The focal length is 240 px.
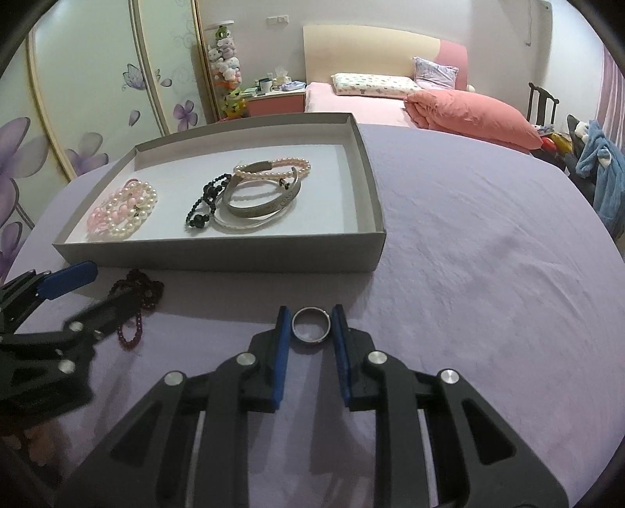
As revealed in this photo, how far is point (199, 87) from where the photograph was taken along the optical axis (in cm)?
147.3

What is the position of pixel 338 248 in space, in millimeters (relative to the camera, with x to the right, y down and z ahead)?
(14, -3, 126)

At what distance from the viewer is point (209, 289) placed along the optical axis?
0.143m

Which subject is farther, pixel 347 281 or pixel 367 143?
pixel 367 143

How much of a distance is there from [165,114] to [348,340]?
1.710 meters

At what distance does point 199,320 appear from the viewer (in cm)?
13.0

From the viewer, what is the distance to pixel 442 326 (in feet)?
0.388

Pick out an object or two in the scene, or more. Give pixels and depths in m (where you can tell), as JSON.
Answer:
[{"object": "dark red bead string", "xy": [152, 291]}, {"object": "grey tray", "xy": [219, 258], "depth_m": 0.137}, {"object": "silver ring", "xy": [311, 325]}, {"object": "purple cloth", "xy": [469, 254], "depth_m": 0.149}]

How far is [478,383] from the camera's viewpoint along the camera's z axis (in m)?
0.093

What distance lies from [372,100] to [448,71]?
93.4 centimetres

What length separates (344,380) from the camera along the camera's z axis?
0.244 ft

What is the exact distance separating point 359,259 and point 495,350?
103 mm

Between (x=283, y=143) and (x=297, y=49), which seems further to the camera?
(x=297, y=49)

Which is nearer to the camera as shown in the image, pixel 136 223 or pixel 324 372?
pixel 324 372

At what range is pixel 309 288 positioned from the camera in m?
0.141

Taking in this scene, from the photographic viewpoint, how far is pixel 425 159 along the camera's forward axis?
236 millimetres

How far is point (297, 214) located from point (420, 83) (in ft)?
6.499

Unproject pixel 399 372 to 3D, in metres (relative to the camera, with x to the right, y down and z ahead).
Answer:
(0.029, 0.039, 0.069)
